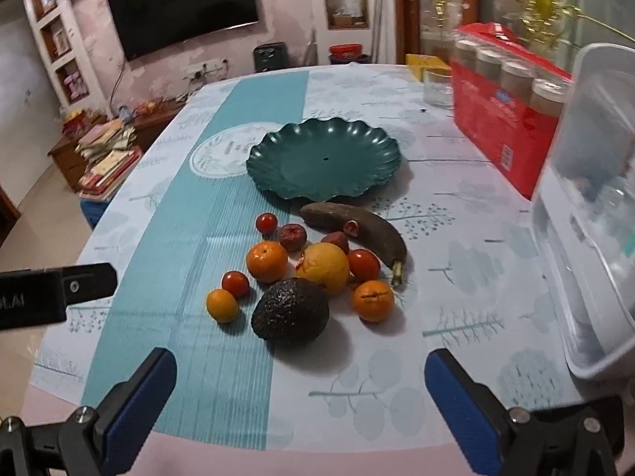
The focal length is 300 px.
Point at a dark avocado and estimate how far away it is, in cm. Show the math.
Pixel: (292, 314)
Opposite edges: (260, 297), (324, 327)
Span in pixels = √((324 − 260)² + (327 − 297)²) = 71 px
Physical span ≈ 6.1 cm
Distance = focal length × physical span / span in pixels = 300 × 6.1 / 71 = 25.8 cm
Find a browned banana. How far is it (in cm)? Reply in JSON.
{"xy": [361, 224], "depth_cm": 33.6}
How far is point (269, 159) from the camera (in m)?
0.480
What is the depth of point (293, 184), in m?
0.437
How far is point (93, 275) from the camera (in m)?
0.124
